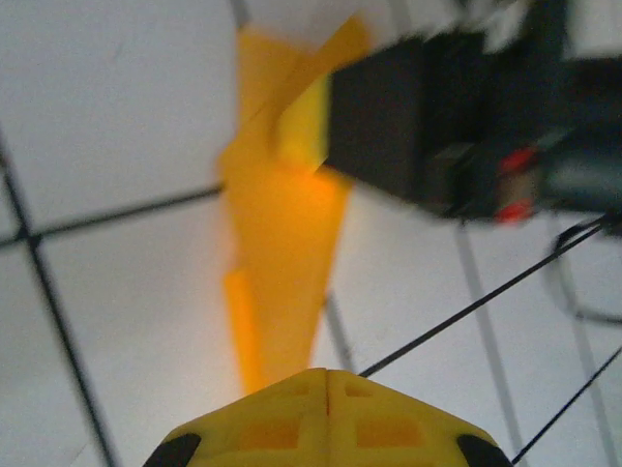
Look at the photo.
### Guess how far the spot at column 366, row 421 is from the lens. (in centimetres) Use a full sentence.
The spot at column 366, row 421 appears at a camera distance of 7.0 cm.

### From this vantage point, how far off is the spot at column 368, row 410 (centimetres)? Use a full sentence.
The camera sees the spot at column 368, row 410 at a depth of 7.1 cm.

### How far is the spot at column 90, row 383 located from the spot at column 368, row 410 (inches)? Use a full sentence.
Going straight from the spot at column 90, row 383 to the spot at column 368, row 410 covers 4.2 in.

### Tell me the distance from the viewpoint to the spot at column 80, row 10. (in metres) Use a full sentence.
The z-distance from the camera to the spot at column 80, row 10 is 0.146 m.

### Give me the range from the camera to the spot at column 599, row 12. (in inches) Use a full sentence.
The spot at column 599, row 12 appears at a camera distance of 14.4 in.

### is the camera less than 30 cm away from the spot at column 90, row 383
Yep.

